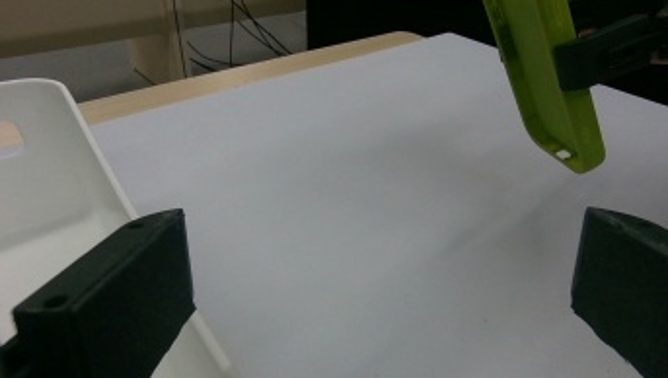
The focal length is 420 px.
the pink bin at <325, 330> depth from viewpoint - no pink bin visible
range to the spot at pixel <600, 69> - 19 centimeters
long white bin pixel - <14, 184>
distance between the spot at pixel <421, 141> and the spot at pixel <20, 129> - 31 centimeters
